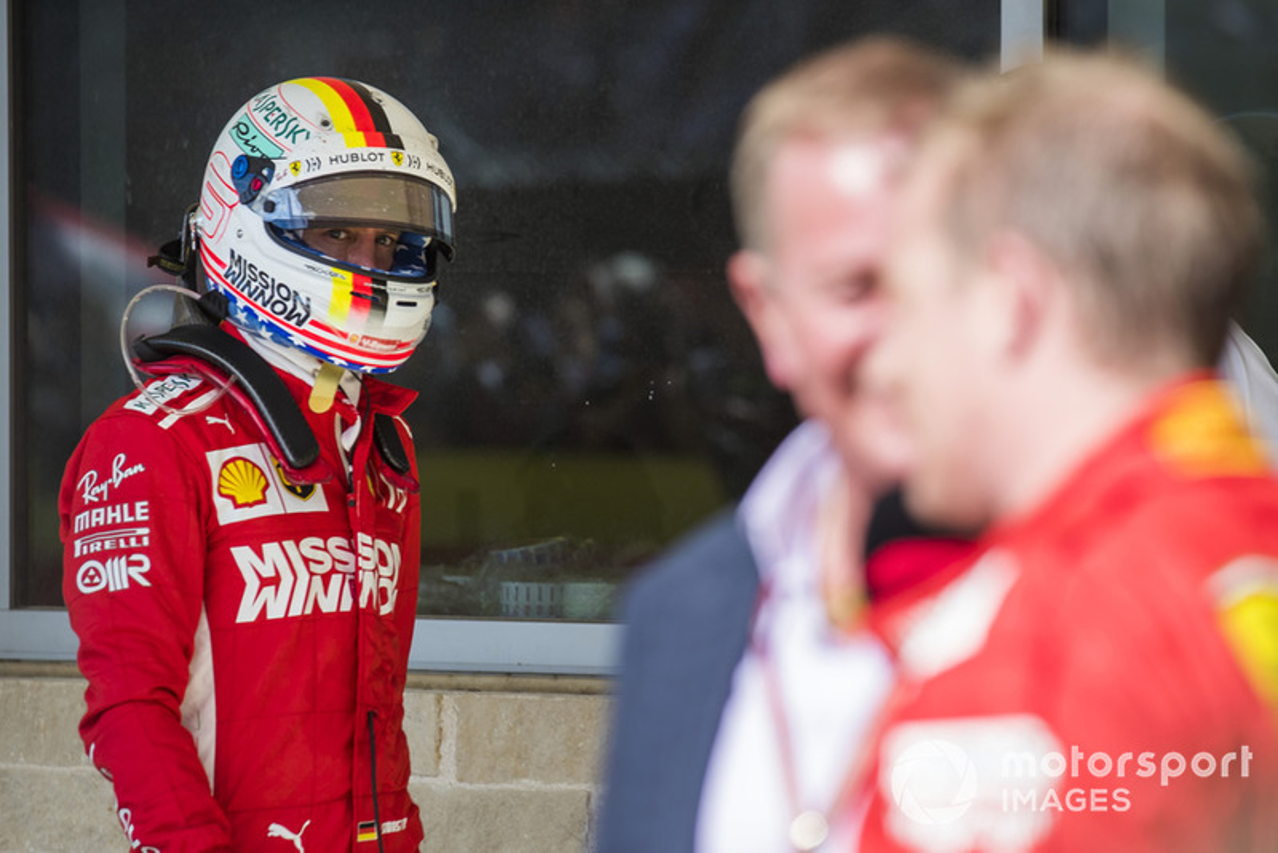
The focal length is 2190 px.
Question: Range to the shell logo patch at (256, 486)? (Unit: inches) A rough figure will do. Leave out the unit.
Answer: 74

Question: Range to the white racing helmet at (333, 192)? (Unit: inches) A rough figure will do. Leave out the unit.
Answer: 79

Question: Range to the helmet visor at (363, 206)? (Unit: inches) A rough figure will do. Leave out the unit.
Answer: 80

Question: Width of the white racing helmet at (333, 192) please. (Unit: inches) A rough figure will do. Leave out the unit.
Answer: 9

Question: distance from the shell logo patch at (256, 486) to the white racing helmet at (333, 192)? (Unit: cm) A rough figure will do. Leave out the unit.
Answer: 30

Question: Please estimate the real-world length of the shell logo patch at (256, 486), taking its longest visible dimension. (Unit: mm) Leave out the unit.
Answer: 105

